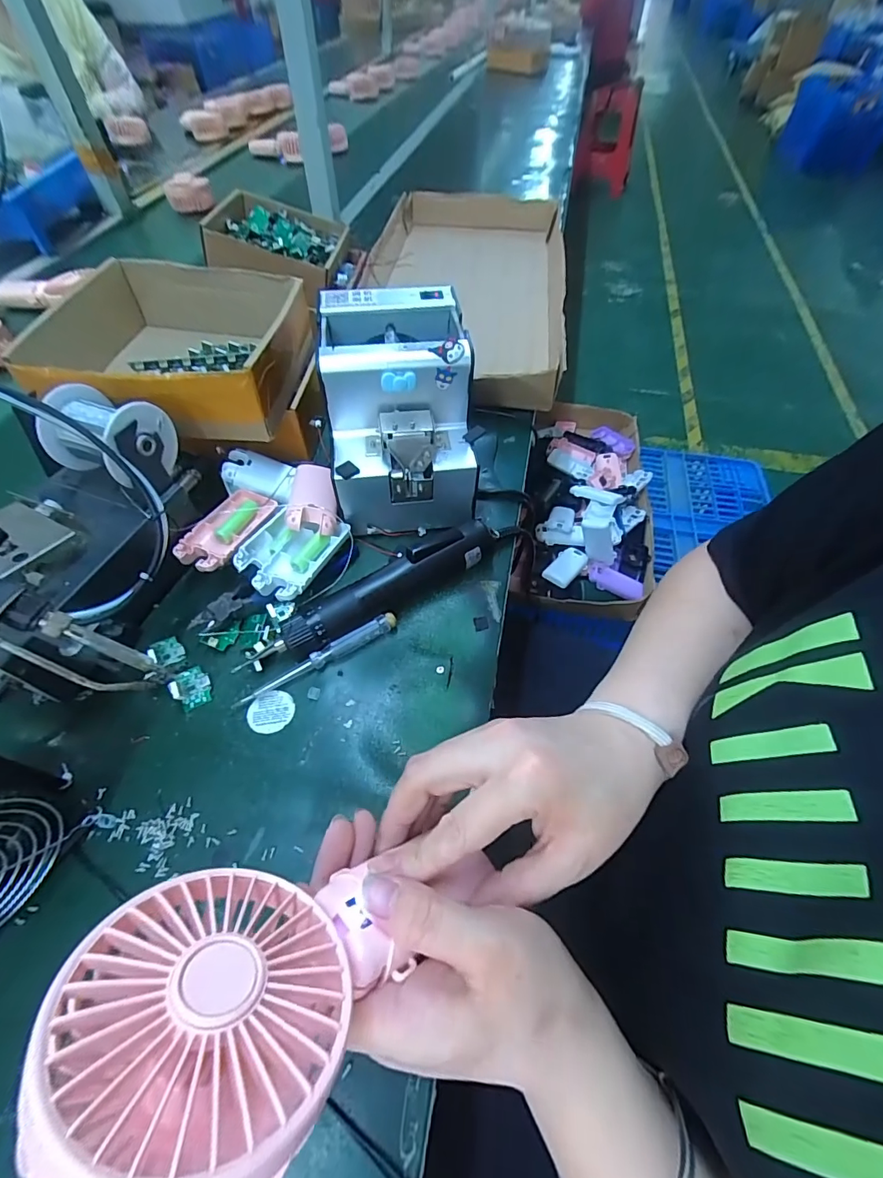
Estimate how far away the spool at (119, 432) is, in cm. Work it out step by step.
Opposite edges: (35, 418), (178, 459)
Actual span across the line of sight: about 11.5 cm
Span in pixels = sqrt((178 - 35)^2 + (459 - 418)^2) = 149 px
Focal length: about 460 px
Distance from the camera = focal length * actual span / span in pixels = 460 * 11.5 / 149 = 35.5 cm
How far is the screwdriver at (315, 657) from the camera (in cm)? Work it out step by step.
Opposite edges: (234, 707), (396, 618)
Actual span across the line of sight: about 14.8 cm
Span in pixels = sqrt((396 - 234)^2 + (707 - 618)^2) = 185 px
Distance from the camera = focal length * actual span / span in pixels = 460 * 14.8 / 185 = 36.8 cm
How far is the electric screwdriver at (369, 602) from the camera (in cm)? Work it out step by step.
Opposite edges: (246, 666), (485, 524)
Actual span across the line of sight: about 23.7 cm
Span in pixels = sqrt((485 - 246)^2 + (666 - 524)^2) = 278 px
Distance from the camera = focal length * actual span / span in pixels = 460 * 23.7 / 278 = 39.2 cm
